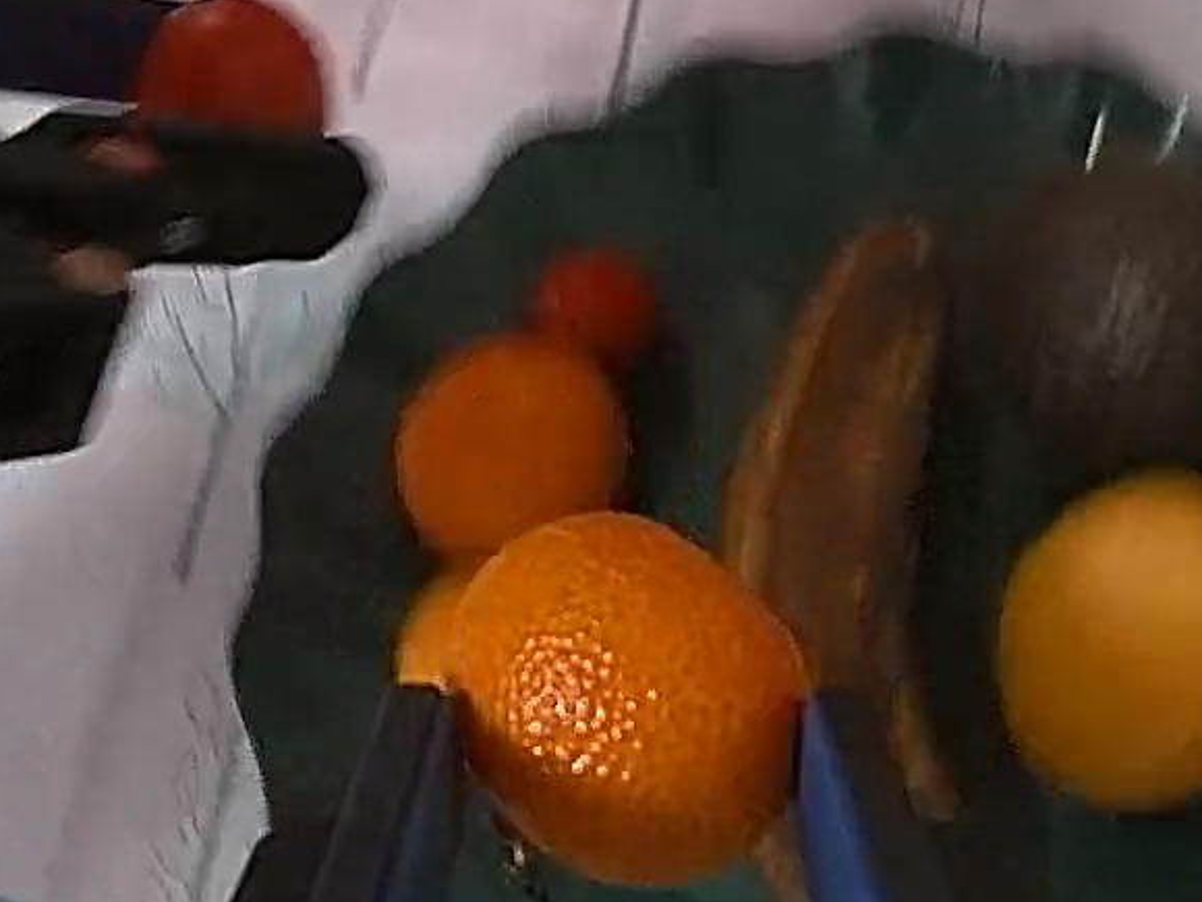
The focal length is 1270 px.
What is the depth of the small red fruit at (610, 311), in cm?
27.2
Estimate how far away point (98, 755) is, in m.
0.271
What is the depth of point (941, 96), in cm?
27.3
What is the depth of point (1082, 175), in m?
0.212
